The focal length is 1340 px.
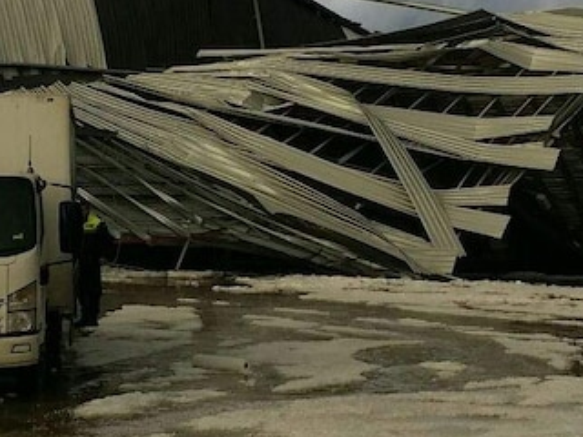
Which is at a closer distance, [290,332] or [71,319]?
[71,319]

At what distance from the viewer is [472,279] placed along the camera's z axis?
30.3 m

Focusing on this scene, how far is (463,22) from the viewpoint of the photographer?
34826 mm

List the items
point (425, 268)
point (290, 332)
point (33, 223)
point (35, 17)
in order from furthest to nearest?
point (35, 17) > point (425, 268) > point (290, 332) > point (33, 223)

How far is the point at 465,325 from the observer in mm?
19236

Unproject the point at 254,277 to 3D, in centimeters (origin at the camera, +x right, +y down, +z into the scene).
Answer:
(-82, 130, 2990)

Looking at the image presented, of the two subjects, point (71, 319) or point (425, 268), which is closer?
point (71, 319)

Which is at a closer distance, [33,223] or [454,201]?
[33,223]

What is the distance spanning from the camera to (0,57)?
44.1 meters

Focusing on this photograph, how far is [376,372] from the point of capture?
13.9 m

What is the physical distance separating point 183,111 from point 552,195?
375 inches

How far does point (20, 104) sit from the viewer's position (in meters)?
14.1

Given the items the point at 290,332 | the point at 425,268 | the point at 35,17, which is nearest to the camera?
the point at 290,332

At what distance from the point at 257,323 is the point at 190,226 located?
12.0m

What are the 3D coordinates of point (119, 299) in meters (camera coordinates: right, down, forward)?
(-2.95, 1.38, 23.41)

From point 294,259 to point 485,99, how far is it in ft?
21.6

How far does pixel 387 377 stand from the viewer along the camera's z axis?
13471 mm

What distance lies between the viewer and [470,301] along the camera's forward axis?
23186 mm

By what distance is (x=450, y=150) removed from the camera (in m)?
31.0

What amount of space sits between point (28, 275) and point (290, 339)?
217 inches

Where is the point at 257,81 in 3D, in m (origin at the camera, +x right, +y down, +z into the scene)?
(-0.88, -3.58, 34.87)

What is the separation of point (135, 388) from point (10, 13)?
33.5m

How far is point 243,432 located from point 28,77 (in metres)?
35.0
